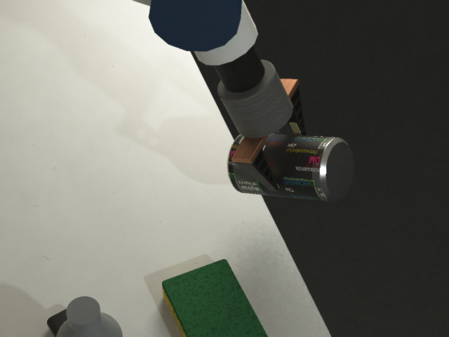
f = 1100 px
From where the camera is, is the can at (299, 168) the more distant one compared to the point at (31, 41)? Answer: No
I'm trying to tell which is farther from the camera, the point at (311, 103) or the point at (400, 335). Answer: The point at (311, 103)
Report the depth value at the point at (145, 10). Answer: 1.46 m
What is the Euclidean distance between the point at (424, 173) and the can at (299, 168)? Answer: 1.41 m
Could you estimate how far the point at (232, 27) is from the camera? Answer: 0.99 m
